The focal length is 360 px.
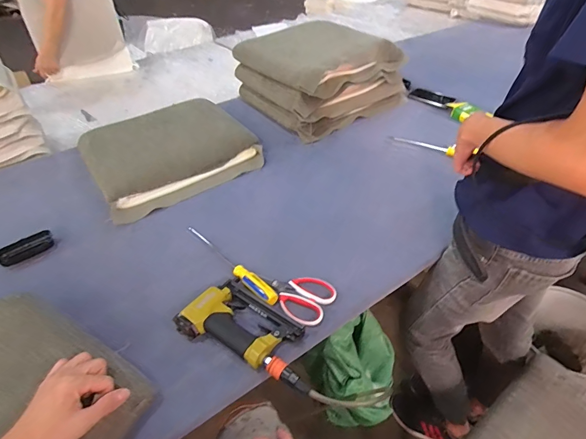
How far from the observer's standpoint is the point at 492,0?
2025 mm

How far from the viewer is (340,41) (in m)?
1.19

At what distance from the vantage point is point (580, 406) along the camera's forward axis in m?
0.78

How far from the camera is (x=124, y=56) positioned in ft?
6.93

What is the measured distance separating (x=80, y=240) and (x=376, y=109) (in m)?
0.96

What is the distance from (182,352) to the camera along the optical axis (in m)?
0.62

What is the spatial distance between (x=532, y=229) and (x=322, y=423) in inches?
37.18

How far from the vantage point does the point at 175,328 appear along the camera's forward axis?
652mm

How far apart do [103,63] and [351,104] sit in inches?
67.21

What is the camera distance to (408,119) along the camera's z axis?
3.893 feet

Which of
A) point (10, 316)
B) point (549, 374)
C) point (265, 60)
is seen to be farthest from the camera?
point (265, 60)

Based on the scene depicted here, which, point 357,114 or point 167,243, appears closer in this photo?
point 167,243

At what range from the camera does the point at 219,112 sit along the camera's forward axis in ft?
3.42

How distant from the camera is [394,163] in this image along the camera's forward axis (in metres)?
1.02

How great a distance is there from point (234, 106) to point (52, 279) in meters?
0.79

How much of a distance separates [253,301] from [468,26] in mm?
1771

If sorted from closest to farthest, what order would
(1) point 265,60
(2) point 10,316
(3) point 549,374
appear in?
(2) point 10,316, (3) point 549,374, (1) point 265,60

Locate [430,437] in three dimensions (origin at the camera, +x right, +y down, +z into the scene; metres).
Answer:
(0.427, 0.676, 1.105)

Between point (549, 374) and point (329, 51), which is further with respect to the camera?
point (329, 51)

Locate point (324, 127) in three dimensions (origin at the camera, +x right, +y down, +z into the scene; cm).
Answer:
(9.8, -28.6, 111.3)

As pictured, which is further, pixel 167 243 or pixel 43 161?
pixel 43 161

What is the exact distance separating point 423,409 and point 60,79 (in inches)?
100.61

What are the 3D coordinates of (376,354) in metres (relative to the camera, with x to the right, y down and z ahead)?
(0.188, 0.304, 0.804)
